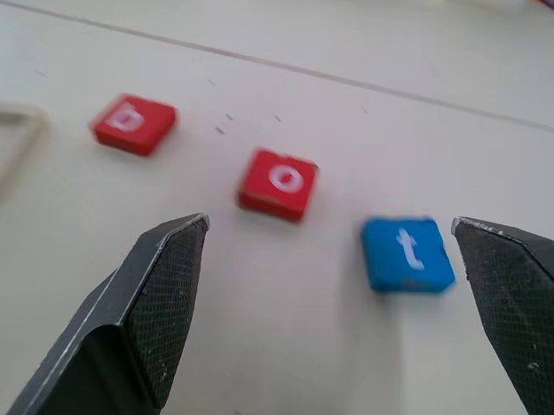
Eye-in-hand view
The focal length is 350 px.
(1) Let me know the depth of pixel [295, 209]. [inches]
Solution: 6
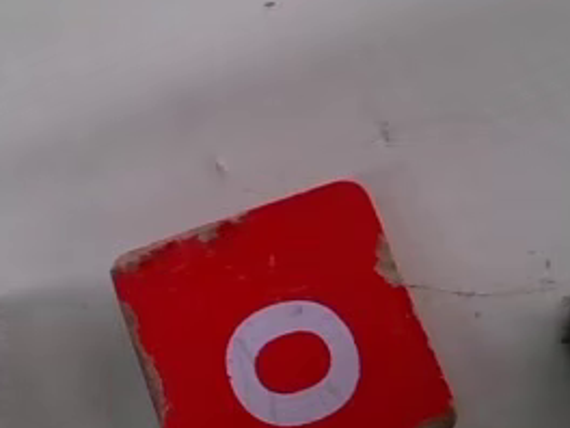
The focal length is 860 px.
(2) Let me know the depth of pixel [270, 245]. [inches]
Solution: 4
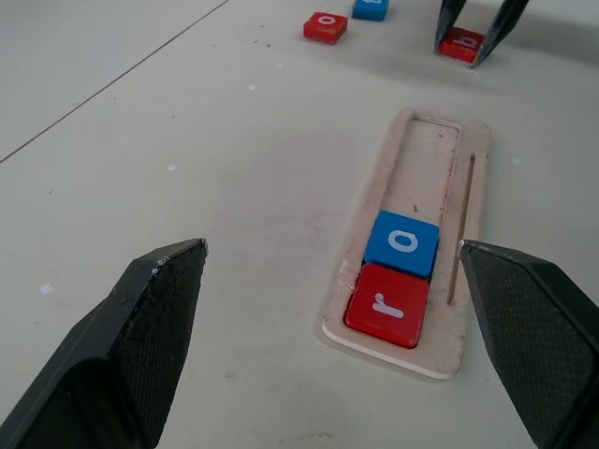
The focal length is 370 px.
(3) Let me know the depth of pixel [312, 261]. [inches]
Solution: 8
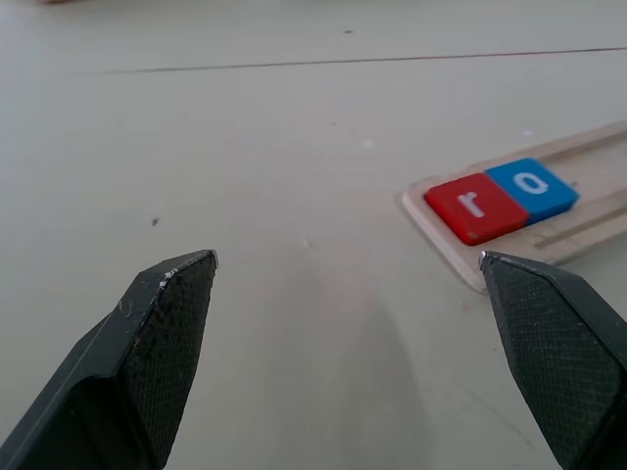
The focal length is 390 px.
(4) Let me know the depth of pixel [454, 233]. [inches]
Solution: 7
